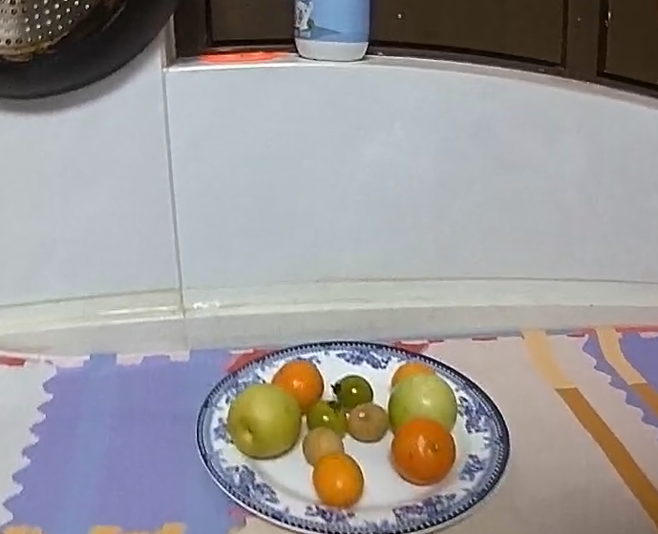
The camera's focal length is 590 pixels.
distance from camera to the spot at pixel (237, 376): 44.8 centimetres
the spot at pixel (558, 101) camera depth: 47.5 centimetres
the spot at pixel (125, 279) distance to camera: 47.0 centimetres
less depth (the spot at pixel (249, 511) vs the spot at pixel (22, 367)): The spot at pixel (249, 511)
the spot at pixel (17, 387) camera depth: 43.0 centimetres
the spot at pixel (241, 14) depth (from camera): 47.1 centimetres
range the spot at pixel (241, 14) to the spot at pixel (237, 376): 30.7 centimetres
